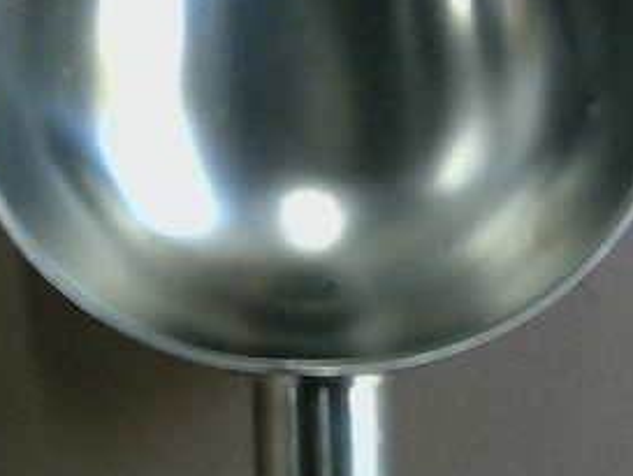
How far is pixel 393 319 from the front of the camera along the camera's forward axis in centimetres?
13.8

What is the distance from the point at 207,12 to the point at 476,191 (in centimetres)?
4.6

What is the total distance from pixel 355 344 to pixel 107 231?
0.037 metres

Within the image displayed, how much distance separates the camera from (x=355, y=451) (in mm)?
117

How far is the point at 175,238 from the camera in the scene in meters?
0.145

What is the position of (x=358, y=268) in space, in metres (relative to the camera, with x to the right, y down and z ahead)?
(0.006, 0.004, 0.145)

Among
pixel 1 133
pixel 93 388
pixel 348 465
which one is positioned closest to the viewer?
pixel 348 465

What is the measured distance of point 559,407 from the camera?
0.602ft

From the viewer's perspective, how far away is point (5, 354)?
179 millimetres

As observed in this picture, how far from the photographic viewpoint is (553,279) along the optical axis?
0.457 feet

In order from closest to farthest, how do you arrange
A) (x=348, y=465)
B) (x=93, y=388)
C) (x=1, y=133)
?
(x=348, y=465) < (x=1, y=133) < (x=93, y=388)

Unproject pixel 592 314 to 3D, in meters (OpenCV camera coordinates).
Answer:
(0.046, 0.013, 0.184)

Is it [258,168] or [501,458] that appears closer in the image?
[258,168]

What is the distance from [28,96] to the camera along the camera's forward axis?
14.3 cm

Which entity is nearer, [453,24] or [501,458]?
[453,24]

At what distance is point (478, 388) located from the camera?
18.3cm

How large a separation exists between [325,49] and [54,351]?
2.74 inches

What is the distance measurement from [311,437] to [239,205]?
42 mm

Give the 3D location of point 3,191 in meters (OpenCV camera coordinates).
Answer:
(-0.040, -0.006, 0.136)

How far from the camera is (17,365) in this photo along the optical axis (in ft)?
0.587

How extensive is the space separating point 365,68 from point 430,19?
1.2 centimetres
